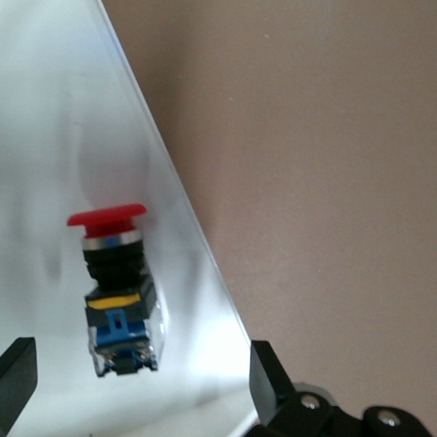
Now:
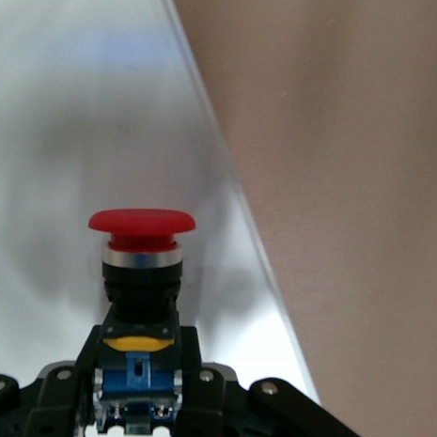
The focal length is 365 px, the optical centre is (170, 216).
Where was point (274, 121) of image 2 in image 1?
[225, 122]
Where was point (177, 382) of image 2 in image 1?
moved
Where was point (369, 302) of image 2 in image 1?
[320, 279]
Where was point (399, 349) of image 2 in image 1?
[350, 320]
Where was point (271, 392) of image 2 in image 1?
on the gripper
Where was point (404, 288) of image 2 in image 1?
[349, 264]
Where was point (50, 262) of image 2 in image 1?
[22, 241]
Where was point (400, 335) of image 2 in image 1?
[350, 307]
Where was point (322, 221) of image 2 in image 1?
[273, 208]
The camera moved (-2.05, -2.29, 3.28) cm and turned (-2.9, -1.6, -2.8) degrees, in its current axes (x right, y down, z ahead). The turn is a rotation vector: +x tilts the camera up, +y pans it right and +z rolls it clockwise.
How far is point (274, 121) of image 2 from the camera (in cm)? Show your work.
In image 1: (225, 122)
Lens distortion: small
Without the rotation = (225, 122) rotated by (2.9, 1.6, 2.8) degrees = (241, 105)
Disparity in x = 241 − 274 = -33 px
Pixels from centre = 241 − 170 = 71 px
Depth = (focal length × move right − pixels from centre × move ahead) ÷ disparity = (365 × (-2.05) − 71 × 3.28) ÷ (-33) = (-748.25 − 232.88) ÷ (-33) = -981.13 ÷ (-33) = 29.7 cm
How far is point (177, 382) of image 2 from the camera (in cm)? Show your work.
In image 1: it moved, so can't triangulate
Depth ≈ 11.8 cm
